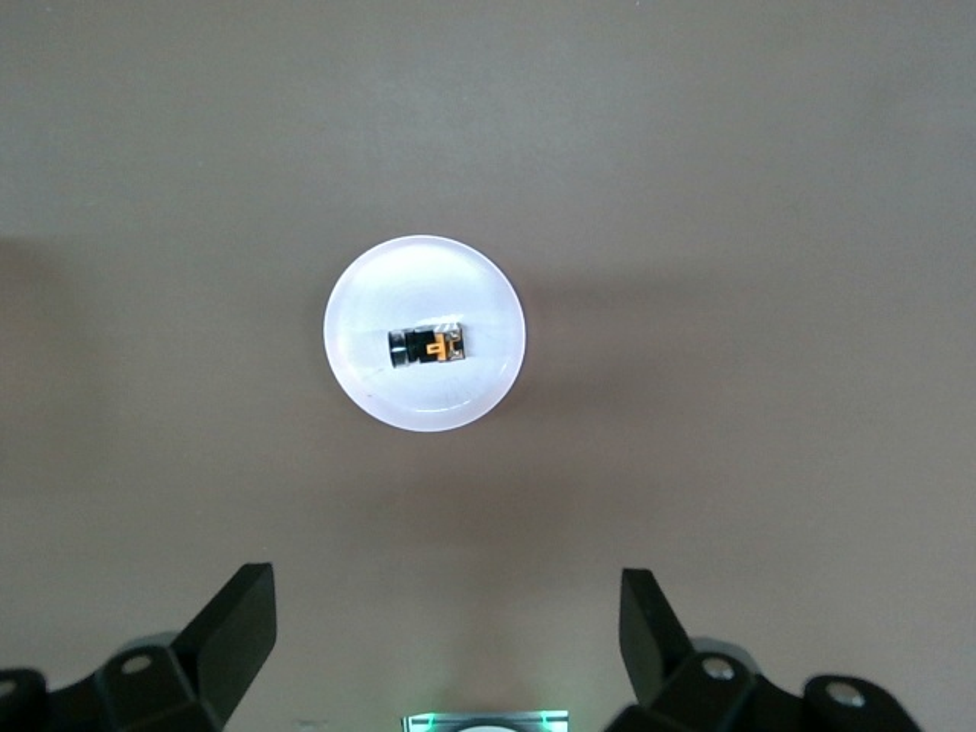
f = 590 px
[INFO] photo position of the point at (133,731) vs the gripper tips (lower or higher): lower
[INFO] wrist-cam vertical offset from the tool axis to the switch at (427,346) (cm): 3.6 up
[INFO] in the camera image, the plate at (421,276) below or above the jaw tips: above
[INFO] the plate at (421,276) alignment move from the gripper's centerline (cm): 4.9 to the left / 9.9 up
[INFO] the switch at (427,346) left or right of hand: left
